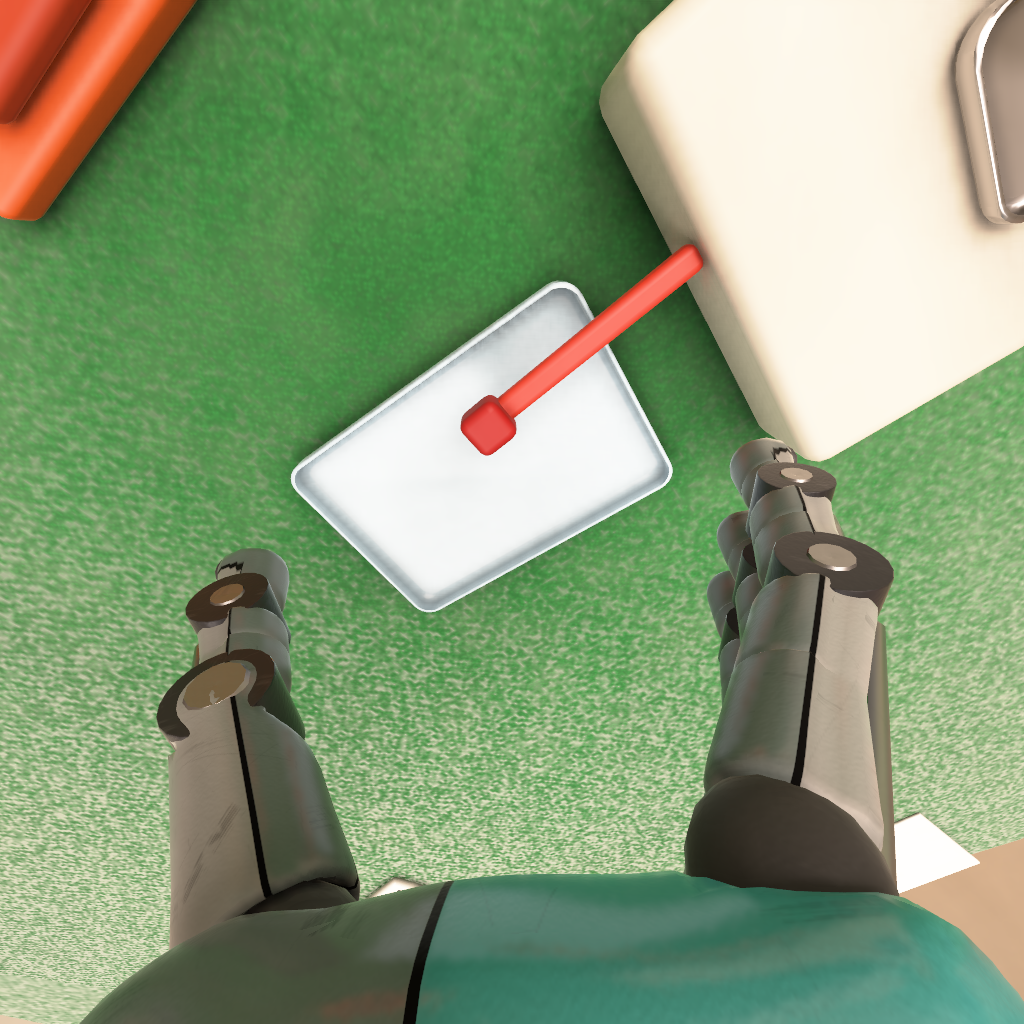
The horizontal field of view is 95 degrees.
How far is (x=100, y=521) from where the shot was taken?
0.806ft

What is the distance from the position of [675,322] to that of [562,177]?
75mm

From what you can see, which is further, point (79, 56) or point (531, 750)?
point (531, 750)

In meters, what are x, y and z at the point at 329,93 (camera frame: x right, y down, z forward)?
(-0.064, -0.148, 0.163)

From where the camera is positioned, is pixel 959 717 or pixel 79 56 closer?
pixel 79 56

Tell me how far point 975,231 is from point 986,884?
2444 mm

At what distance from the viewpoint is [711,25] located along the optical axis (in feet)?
0.40

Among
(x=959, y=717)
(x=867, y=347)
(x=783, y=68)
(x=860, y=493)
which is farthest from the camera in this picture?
(x=959, y=717)

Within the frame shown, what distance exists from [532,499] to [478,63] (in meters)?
0.17

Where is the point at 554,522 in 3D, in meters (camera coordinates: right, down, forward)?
(0.023, 0.006, 0.253)

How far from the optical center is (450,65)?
0.16m

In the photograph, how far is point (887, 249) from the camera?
0.15 meters

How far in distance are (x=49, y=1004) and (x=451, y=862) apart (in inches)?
24.74

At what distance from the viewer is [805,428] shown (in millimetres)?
181

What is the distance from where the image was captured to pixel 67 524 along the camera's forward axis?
246mm

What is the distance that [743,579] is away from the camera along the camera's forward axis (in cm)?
10.1

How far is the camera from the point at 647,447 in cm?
23.2

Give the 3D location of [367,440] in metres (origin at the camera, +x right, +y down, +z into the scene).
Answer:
(-0.070, -0.035, 0.225)

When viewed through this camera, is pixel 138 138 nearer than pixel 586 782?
Yes

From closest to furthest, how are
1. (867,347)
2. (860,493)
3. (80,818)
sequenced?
1. (867,347)
2. (860,493)
3. (80,818)

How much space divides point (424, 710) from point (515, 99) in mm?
340

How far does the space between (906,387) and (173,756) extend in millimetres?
239

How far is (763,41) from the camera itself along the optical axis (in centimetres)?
12.4
